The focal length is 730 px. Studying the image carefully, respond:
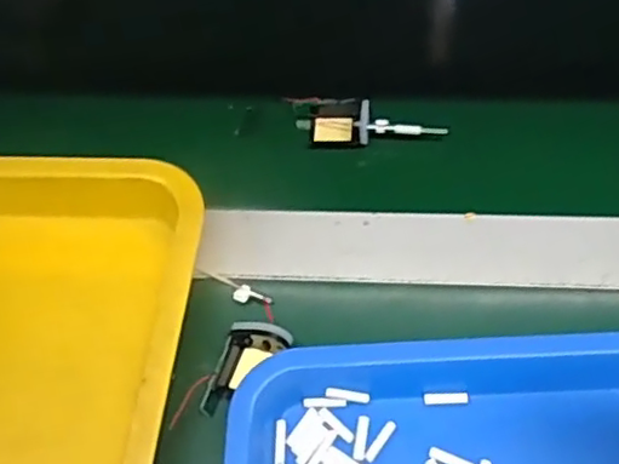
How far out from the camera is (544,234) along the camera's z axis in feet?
1.391

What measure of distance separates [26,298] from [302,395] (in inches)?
7.03

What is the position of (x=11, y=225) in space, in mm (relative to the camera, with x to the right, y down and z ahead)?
(-182, -3, 461)

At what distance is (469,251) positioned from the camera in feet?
1.390

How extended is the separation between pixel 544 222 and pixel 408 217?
81 mm

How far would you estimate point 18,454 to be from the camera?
0.392 metres

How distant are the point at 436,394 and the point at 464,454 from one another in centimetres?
3.4

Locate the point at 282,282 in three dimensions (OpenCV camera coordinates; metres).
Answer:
(-0.015, 0.030, 0.430)

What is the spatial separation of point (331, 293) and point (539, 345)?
122 millimetres

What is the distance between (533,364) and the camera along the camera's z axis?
37.9cm

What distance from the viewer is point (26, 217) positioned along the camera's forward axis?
0.465 metres

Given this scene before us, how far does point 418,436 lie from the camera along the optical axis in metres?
0.368

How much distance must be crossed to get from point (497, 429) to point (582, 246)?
0.406ft

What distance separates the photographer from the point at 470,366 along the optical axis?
0.385 meters

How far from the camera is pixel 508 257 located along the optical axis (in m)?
0.419

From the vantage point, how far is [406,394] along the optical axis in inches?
15.02

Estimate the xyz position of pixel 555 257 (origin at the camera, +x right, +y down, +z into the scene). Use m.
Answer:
(0.144, 0.015, 0.417)
